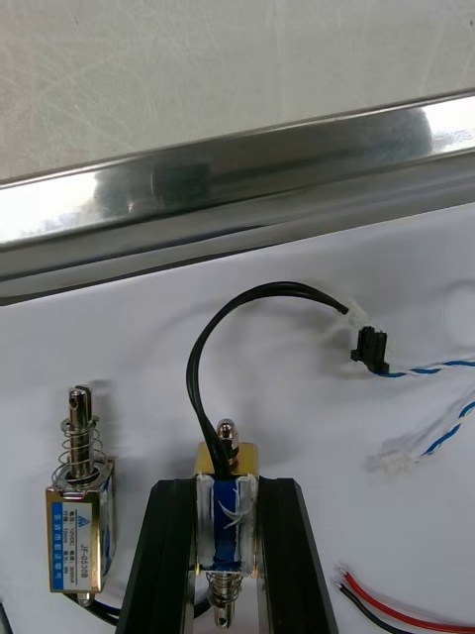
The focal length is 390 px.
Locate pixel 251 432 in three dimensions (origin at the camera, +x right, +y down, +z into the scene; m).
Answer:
(0.007, 0.037, 0.114)

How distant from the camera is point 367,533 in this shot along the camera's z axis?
12.5 cm

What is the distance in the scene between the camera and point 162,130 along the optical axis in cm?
10.0

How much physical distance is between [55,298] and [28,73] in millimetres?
55

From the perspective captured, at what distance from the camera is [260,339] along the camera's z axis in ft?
0.360

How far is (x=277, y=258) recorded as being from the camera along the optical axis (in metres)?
0.106

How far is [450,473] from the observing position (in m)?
0.125

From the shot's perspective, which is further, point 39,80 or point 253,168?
point 39,80

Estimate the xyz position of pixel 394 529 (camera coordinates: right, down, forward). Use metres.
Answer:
(0.055, 0.073, 0.126)

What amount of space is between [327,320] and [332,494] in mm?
56

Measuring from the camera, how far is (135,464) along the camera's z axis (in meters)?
0.111

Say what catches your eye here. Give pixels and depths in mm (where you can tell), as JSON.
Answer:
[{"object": "metal tray", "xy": [247, 178], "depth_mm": 73}, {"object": "black cable", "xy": [198, 347]}]

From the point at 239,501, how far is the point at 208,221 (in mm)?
67

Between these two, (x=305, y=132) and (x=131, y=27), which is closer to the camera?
(x=305, y=132)

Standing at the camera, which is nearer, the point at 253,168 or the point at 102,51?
the point at 253,168

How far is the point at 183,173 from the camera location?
7.1cm

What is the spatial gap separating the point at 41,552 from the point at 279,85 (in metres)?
0.147

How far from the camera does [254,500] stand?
94 millimetres
